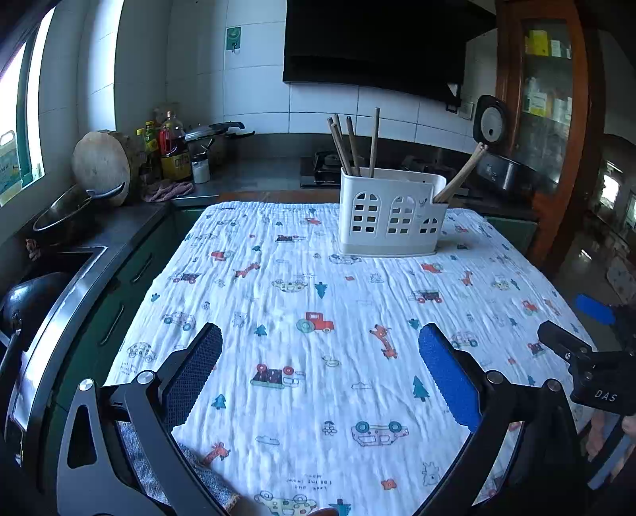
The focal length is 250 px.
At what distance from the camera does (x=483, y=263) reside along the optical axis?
0.422m

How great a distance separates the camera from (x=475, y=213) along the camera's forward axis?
639mm

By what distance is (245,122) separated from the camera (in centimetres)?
102.7

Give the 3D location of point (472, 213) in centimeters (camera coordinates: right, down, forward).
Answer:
(45.8, -13.0, 63.4)

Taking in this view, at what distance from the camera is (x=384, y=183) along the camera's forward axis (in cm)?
35.1

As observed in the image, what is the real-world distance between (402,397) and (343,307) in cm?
14.4

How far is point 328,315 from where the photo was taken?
0.310 metres

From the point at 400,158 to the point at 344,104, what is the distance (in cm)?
39.9

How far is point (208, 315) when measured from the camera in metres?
0.296

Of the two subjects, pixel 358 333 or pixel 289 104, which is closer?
pixel 358 333

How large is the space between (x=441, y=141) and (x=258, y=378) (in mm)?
1390

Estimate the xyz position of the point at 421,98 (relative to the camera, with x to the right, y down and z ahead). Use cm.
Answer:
(52.1, -81.5, 99.2)

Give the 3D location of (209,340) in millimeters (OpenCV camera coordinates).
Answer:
(-48, 36, 94)

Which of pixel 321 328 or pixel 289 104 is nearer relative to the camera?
pixel 321 328

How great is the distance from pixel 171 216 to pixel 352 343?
718 millimetres

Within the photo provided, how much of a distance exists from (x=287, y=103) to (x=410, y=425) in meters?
1.230

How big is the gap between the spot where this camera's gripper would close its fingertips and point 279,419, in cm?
14.2

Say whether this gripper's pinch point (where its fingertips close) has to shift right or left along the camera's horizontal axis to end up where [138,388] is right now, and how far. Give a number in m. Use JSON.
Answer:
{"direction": "left", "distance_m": 0.059}

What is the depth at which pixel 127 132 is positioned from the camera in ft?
2.113

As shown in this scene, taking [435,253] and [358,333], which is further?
[435,253]

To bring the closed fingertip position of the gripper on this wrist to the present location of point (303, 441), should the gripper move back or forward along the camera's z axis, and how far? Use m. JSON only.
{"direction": "forward", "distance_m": 0.046}

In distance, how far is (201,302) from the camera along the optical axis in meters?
0.315

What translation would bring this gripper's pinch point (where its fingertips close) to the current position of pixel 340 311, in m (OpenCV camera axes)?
(0.026, 0.038, 0.187)

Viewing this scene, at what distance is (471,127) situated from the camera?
1.070m

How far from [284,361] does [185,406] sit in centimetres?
19.6

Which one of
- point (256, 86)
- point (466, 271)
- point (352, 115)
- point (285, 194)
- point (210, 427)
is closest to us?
point (210, 427)

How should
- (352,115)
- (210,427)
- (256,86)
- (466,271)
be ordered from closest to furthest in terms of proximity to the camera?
1. (210,427)
2. (466,271)
3. (256,86)
4. (352,115)
